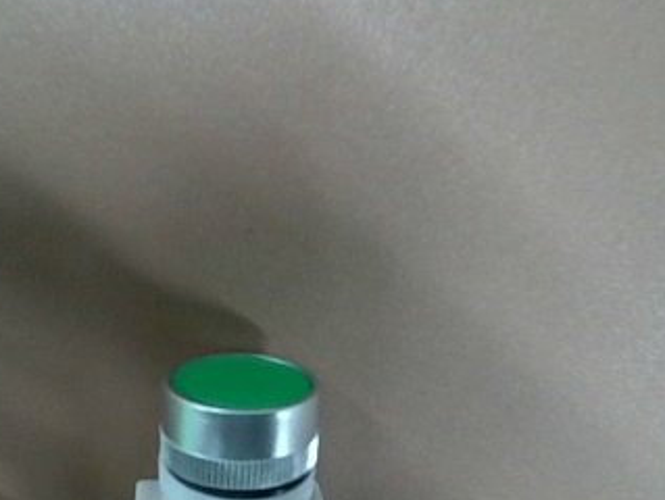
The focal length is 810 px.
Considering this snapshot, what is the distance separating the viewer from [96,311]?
14.2cm

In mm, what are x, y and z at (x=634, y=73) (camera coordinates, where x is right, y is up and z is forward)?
(53, 31, 149)

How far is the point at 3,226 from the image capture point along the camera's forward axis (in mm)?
134

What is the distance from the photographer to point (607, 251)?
15.8cm

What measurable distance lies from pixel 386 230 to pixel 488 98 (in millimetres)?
29

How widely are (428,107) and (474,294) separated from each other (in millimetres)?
37

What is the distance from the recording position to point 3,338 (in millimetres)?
139

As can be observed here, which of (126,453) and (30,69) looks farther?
(126,453)

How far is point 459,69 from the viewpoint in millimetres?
143

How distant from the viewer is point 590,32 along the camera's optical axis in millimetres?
146

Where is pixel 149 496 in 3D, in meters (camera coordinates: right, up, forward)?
(-0.035, -0.047, 0.147)

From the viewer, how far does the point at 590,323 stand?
0.532ft

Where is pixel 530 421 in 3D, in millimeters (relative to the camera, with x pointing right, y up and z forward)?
(40, -35, 166)

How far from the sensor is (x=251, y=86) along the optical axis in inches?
5.37

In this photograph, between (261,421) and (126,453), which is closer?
(261,421)

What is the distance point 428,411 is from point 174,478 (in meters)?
0.054

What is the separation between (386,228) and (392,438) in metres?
0.044

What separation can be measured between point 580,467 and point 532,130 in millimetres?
73

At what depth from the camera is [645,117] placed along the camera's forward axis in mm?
152

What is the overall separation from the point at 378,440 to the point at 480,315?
0.105 feet
